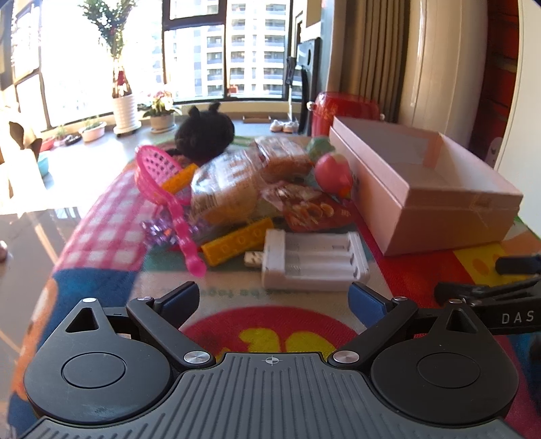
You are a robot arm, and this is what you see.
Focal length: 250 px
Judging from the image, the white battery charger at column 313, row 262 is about 7.5 centimetres long.
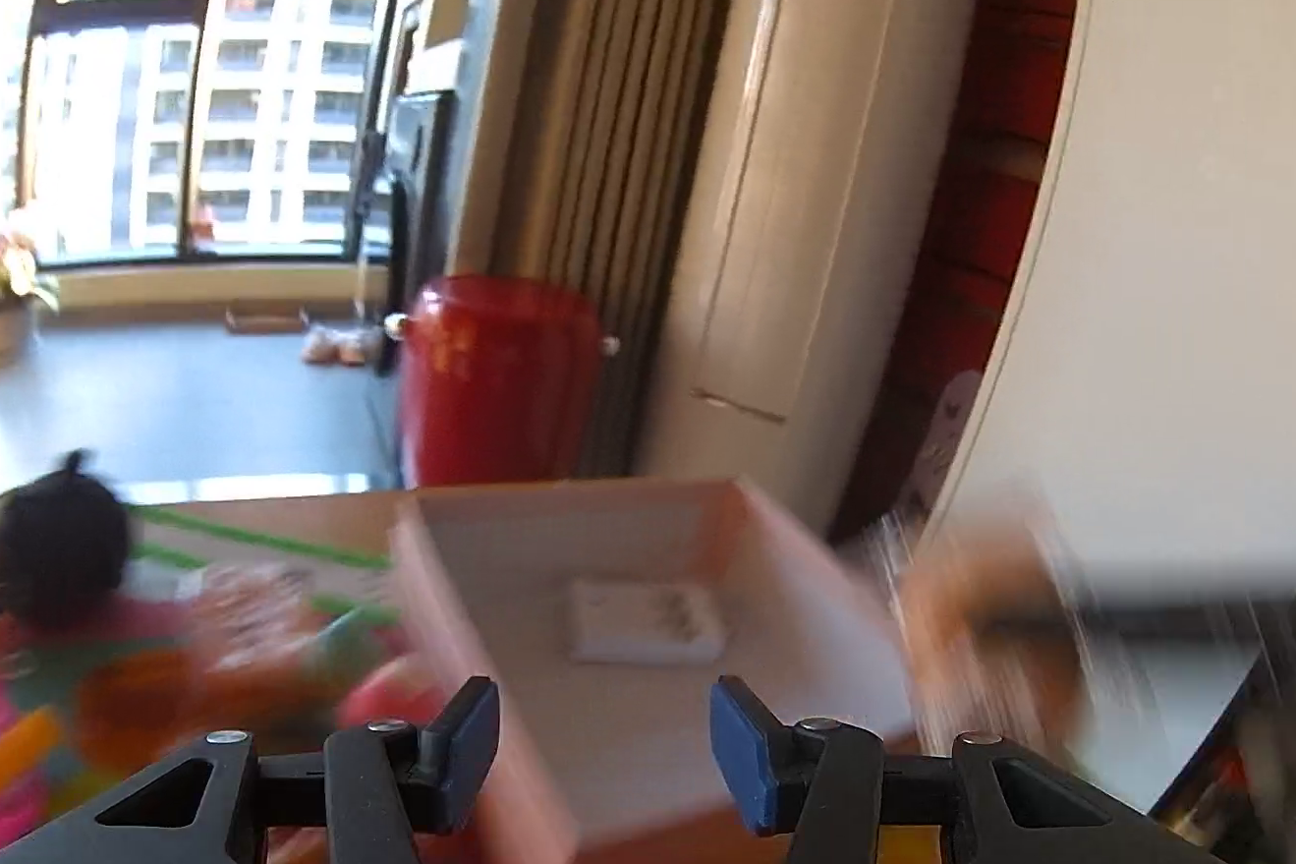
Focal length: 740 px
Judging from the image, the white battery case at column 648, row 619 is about 7.9 centimetres long.
